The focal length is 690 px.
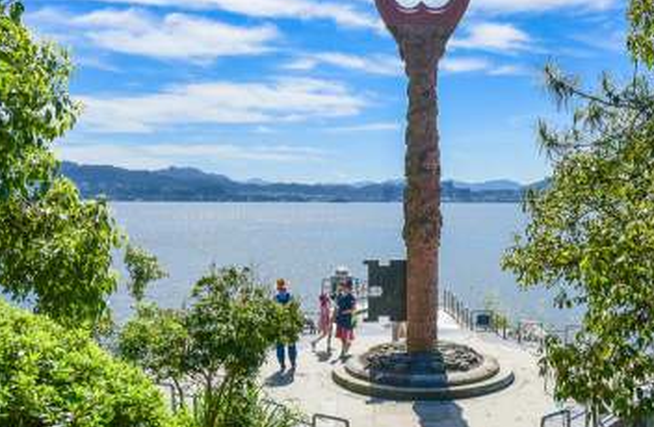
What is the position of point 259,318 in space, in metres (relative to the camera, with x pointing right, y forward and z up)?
(-0.93, 10.11, -1.50)

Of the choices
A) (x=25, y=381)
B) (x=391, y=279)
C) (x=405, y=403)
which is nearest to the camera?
(x=25, y=381)

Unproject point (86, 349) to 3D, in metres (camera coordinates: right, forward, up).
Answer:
(-1.58, 4.89, -0.91)

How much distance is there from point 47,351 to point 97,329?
10.2 m

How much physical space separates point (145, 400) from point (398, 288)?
43.3ft

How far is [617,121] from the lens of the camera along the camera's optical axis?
6.90 m

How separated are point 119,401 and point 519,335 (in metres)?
17.5

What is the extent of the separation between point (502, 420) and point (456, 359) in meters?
3.17

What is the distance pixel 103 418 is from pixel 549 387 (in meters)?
13.1

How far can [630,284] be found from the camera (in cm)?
520

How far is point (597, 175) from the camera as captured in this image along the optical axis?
21.4 ft

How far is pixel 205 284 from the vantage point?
10422 millimetres

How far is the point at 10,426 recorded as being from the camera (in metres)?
3.66

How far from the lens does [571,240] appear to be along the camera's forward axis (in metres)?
6.92

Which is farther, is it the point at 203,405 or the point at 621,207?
the point at 203,405

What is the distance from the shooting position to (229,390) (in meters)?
10.4

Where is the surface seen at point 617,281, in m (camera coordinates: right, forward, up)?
(2.33, 5.29, -0.55)

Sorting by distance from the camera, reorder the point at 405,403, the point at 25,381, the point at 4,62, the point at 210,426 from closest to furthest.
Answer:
the point at 25,381 → the point at 4,62 → the point at 210,426 → the point at 405,403

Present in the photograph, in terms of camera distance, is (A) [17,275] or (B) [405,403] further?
(B) [405,403]

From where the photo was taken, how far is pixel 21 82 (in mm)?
6995

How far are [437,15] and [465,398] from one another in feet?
28.3

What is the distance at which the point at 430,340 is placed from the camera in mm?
16378

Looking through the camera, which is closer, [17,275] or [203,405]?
[17,275]
